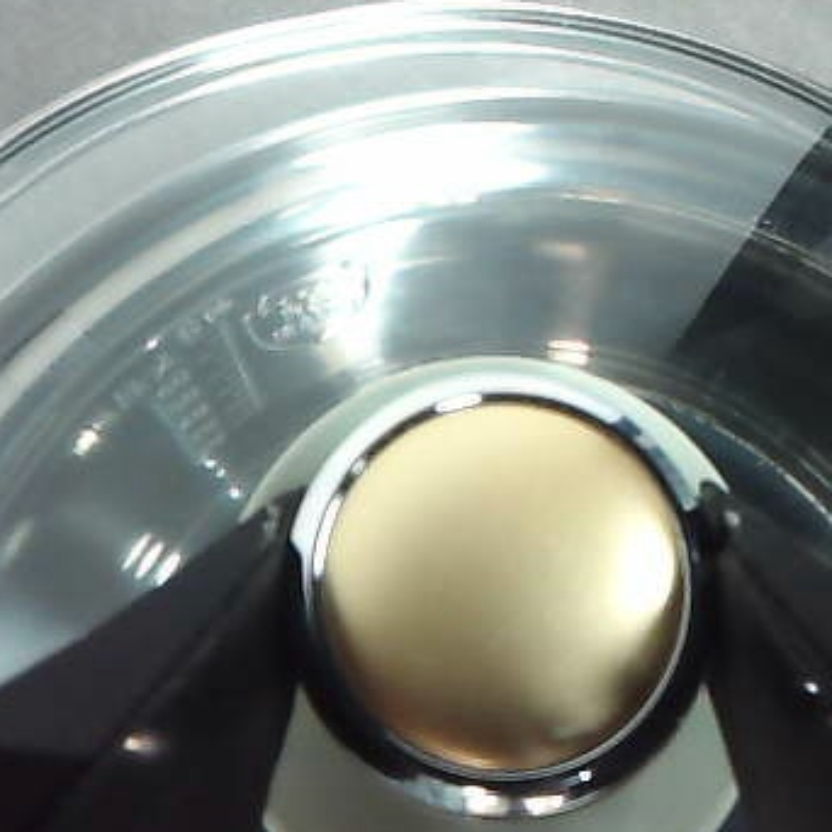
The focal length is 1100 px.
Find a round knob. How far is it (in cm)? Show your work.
Position in the image: (507, 560)
Edges: (504, 400), (504, 772)
Size in pixels = 772 - 400 = 372 px
Physical size ≈ 3.6 cm
Depth = focal length · physical size / size in pixels = 1100 · 3.6 / 372 = 10.6 cm
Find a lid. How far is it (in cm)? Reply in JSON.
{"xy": [52, 385], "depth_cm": 17.1}
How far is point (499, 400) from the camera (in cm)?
11.9
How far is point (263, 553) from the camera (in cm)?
11.2
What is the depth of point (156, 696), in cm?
8.8
